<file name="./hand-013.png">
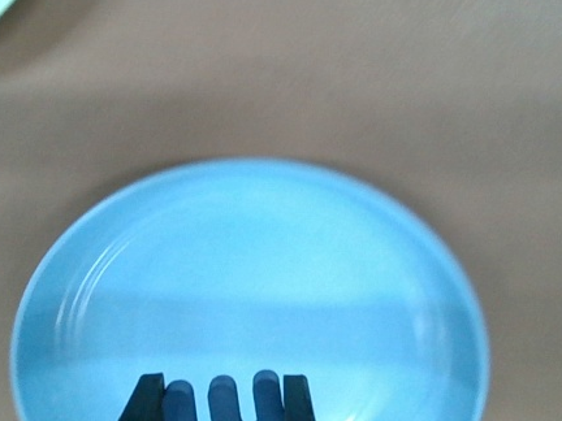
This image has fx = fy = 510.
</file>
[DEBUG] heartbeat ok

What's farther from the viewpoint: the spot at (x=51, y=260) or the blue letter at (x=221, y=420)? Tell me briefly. The spot at (x=51, y=260) is the farther one.
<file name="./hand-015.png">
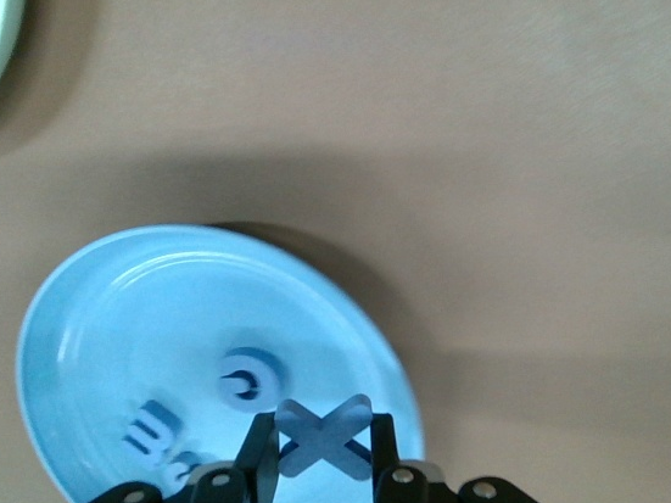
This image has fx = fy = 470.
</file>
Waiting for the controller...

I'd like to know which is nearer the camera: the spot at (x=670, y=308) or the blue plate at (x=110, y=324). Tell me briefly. The spot at (x=670, y=308) is nearer the lens.
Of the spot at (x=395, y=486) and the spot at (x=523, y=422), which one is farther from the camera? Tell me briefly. The spot at (x=523, y=422) is further.
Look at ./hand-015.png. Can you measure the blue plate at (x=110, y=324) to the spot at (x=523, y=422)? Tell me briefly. The distance is about 8.0in.
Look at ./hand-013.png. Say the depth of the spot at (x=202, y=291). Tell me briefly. 8.6in, roughly.
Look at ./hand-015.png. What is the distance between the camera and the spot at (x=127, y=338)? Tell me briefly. That's 9.4in.
